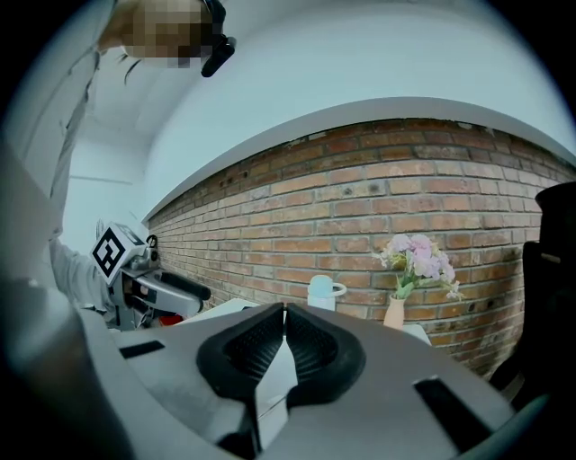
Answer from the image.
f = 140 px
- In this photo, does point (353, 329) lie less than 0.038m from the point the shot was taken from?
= no
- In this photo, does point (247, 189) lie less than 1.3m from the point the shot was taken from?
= yes
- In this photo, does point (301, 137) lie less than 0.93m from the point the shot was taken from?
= yes
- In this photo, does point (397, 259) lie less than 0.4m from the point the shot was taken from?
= yes
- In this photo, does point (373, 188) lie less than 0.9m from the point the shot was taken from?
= yes
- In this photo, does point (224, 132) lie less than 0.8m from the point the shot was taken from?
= yes
